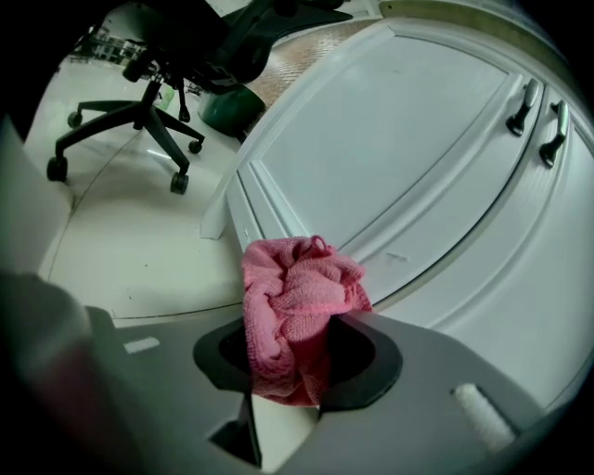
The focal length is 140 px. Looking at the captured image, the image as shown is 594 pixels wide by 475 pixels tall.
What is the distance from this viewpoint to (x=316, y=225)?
0.429ft

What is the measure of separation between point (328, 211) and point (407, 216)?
0.066 metres

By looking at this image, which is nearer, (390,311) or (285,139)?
(390,311)

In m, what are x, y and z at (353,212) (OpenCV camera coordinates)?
(0.045, -0.017, 0.111)

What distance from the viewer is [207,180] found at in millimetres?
519

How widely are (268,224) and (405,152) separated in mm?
153

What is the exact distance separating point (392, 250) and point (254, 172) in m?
0.208

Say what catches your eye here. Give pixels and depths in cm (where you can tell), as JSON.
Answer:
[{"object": "white sink cabinet", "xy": [409, 166], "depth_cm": 8.5}, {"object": "black office chair", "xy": [140, 110]}, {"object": "bunched pink cloth", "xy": [295, 311], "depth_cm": 7.2}]

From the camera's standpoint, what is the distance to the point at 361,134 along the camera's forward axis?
0.112m

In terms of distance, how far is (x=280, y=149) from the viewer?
7.09 inches

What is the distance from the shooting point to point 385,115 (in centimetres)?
9.8

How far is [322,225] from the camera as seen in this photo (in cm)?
12.7

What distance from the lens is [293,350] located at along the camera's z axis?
6.8cm

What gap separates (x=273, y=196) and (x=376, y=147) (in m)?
0.122

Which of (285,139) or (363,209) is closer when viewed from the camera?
(363,209)

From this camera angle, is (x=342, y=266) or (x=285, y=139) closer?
(x=342, y=266)

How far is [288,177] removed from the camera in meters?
0.163

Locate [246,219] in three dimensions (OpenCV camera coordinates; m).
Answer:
(-0.077, -0.021, 0.198)
